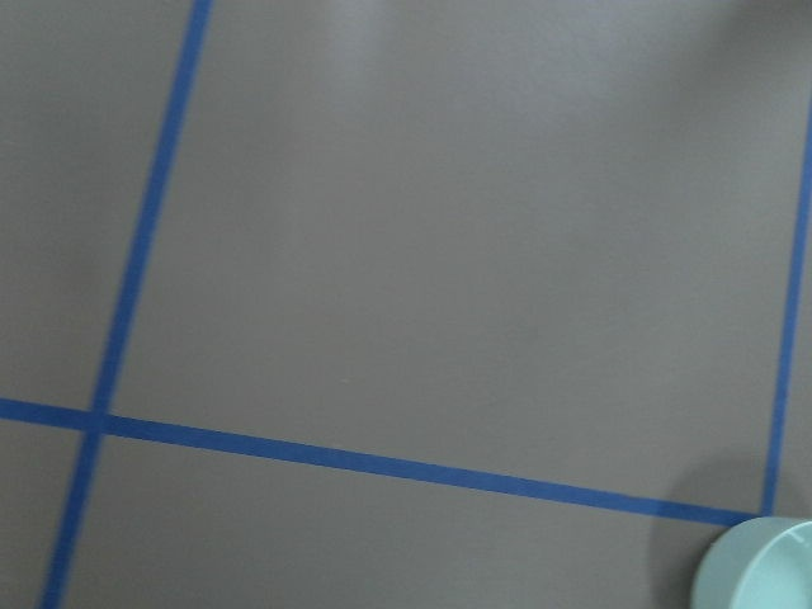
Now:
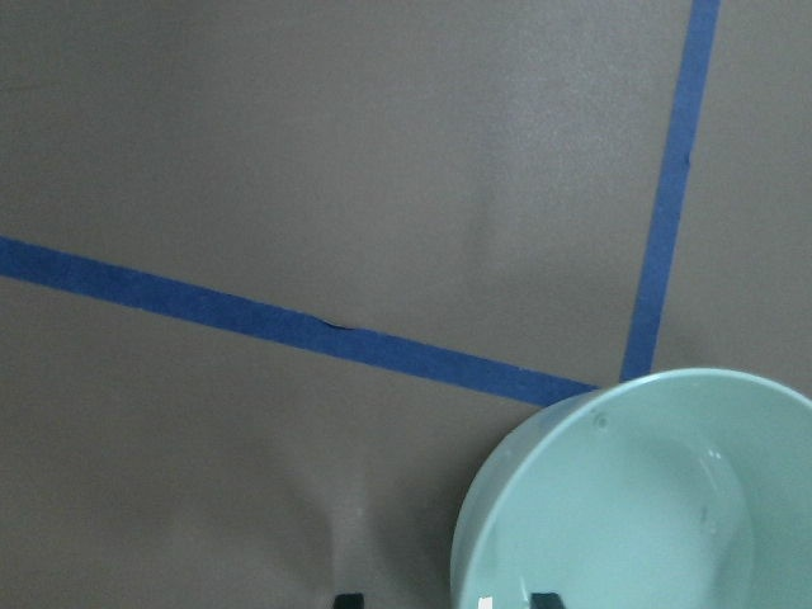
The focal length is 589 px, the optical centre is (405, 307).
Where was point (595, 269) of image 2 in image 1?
[751, 457]
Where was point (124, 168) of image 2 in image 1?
[546, 436]
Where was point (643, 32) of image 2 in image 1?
[765, 335]
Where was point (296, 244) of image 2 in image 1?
[619, 462]
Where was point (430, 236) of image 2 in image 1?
[677, 451]
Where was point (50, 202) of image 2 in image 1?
[517, 457]
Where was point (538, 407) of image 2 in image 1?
[726, 526]
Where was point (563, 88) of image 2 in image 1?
[730, 370]
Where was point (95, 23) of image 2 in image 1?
[528, 371]
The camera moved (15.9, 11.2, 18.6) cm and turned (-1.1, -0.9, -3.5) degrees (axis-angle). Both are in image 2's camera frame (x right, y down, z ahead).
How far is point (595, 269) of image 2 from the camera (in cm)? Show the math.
Same point in image 1: (751, 457)
Lens distortion: small
Corrected for the turn = (751, 457) rotated by (1.1, 0.9, 3.5) degrees = (752, 468)
Disparity in y = 468 - 269 = 199 px
Pixels from centre = 468 - 307 = 161 px
Depth = (focal length · move down - pixels from centre · move ahead) / disparity = (589 · 11.2 - 161 · 18.6) / 199 = (6596.8 - 2994.6) / 199 = 3602.2 / 199 = 18.1 cm
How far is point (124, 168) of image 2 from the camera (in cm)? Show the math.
Same point in image 1: (546, 436)
Lens distortion: small
Corrected for the turn = (546, 436) rotated by (1.1, 0.9, 3.5) degrees = (547, 433)
Disparity in x = 547 - 124 = 423 px
Pixels from centre = 547 - 405 = 142 px
Depth = (focal length · move right - pixels from centre · move ahead) / disparity = (589 · 15.9 - 142 · 18.6) / 423 = (9365.1 - 2641.2) / 423 = 6723.9 / 423 = 15.9 cm
